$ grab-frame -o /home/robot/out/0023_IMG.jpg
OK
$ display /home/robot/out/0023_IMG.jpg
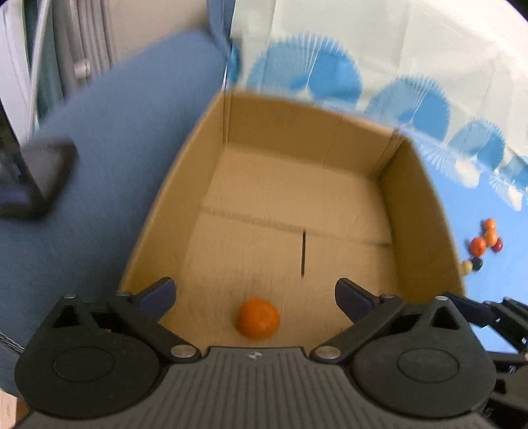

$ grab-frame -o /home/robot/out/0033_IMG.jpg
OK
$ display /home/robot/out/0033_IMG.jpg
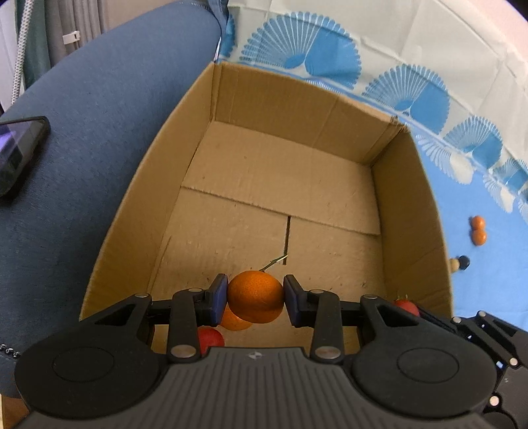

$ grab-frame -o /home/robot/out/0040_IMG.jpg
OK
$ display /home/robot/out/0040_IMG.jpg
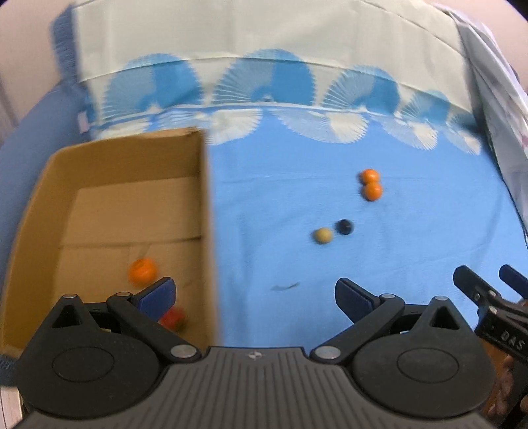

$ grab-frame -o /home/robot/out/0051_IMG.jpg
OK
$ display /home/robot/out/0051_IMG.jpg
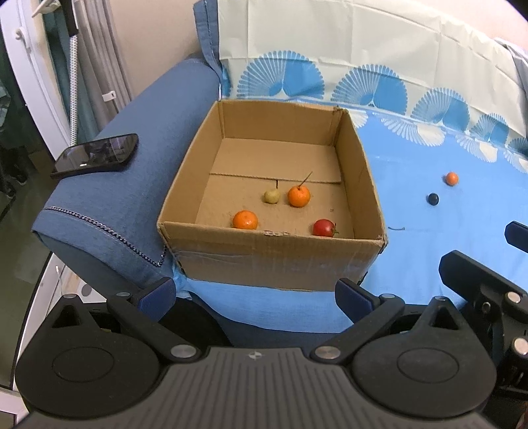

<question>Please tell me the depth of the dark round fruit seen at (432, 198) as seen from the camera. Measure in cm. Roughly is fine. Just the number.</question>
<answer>44</answer>
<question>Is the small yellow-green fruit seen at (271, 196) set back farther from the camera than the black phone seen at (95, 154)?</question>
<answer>yes</answer>
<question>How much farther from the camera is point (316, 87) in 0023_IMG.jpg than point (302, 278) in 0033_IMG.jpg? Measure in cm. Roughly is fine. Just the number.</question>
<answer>24</answer>
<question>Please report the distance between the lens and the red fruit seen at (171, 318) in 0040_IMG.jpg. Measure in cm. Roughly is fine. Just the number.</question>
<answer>26</answer>
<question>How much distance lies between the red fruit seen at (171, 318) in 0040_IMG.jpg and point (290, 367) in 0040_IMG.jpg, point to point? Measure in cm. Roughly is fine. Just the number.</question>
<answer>25</answer>
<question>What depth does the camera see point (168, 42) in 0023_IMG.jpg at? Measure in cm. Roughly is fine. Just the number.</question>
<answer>37</answer>
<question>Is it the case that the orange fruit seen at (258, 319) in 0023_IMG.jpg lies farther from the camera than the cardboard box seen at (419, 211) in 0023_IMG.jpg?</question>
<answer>no</answer>
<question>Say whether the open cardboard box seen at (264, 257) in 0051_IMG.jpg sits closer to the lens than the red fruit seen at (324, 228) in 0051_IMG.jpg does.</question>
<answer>yes</answer>
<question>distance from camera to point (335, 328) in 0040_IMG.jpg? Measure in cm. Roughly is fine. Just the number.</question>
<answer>31</answer>
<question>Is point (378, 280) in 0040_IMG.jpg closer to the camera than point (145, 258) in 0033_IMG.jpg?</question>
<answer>no</answer>
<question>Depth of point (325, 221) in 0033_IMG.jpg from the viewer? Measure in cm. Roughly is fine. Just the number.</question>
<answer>30</answer>
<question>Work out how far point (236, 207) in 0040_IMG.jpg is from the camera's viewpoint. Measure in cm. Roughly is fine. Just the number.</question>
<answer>43</answer>
